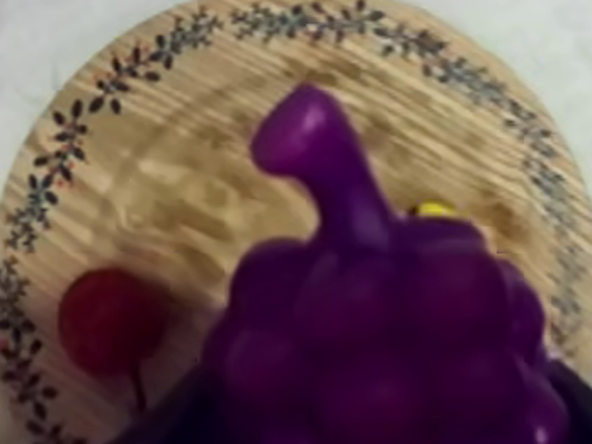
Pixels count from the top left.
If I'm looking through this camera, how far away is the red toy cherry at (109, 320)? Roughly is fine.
0.27 m
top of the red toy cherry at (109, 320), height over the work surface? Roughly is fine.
0.04 m
